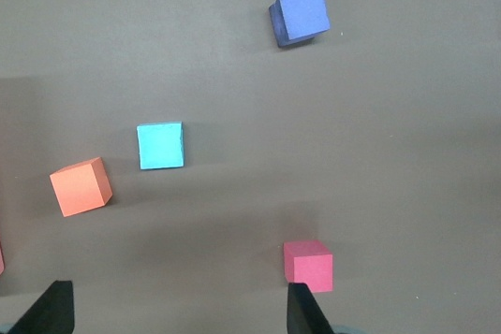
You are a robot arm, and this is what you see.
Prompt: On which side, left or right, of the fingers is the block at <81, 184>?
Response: Left.

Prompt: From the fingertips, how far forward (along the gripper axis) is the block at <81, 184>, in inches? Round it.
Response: 13 inches.

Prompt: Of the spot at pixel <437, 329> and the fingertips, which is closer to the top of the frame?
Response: The fingertips.

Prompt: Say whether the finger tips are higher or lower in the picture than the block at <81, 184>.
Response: Lower.

